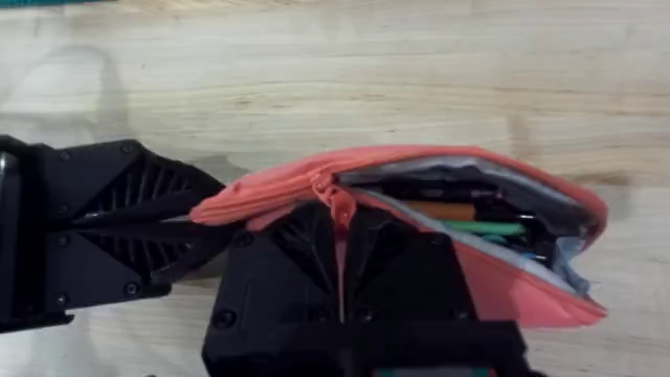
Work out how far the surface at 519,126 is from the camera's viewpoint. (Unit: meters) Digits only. 0.259
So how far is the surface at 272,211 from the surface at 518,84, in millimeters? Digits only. 188
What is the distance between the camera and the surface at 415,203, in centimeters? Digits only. 22.9
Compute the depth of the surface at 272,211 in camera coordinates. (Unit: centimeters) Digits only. 21.2
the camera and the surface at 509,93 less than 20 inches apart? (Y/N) Y
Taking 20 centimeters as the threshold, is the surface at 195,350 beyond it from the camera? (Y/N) Y
